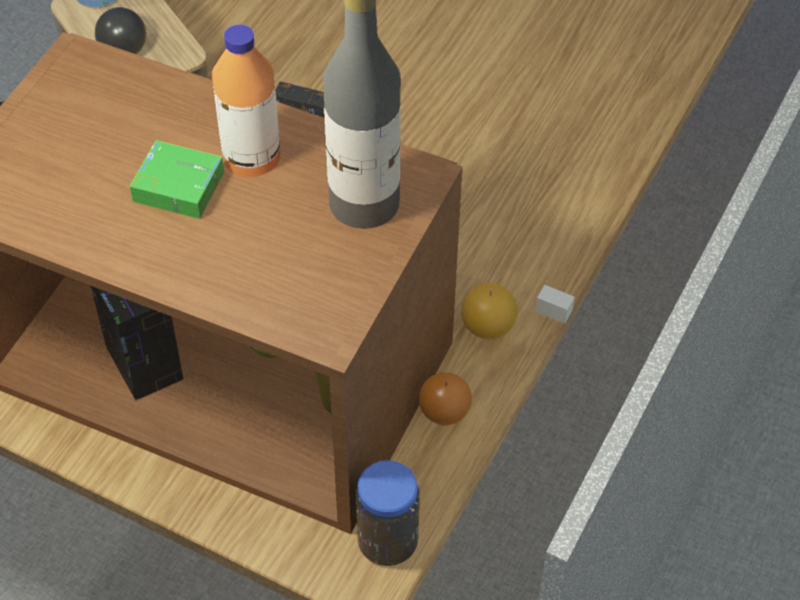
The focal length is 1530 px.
the block located at x=554, y=304 behind the box located at x=177, y=179 (depth) (m) = 0.3
point x=150, y=585 behind point x=3, y=416 (depth) (m) = 0.6
point x=392, y=46 behind the bottle located at x=246, y=106 (depth) (m) = 0.7
point x=726, y=135 behind point x=212, y=538 (depth) (m) = 1.4
point x=439, y=568 distance from lens (m) = 2.5
estimated depth of point x=518, y=522 (m) = 2.6
the box located at x=177, y=179–the block located at x=554, y=304 distance (m) = 0.6
